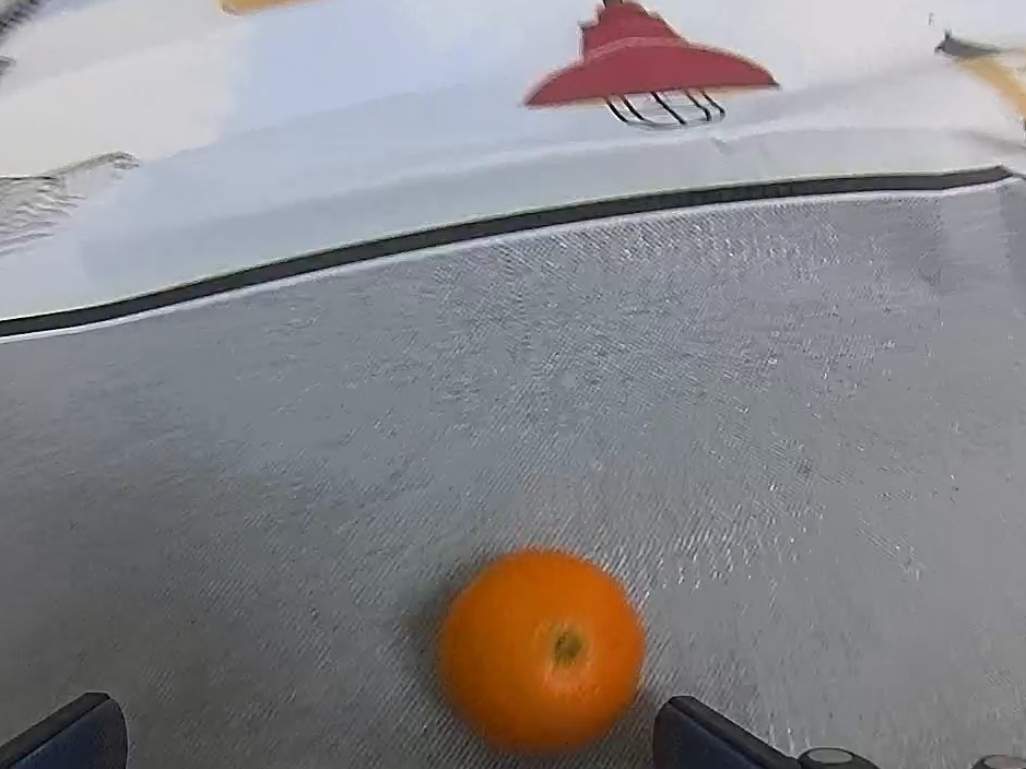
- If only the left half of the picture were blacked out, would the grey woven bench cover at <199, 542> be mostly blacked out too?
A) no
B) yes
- B)
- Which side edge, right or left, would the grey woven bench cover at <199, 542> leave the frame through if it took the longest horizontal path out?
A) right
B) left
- A)
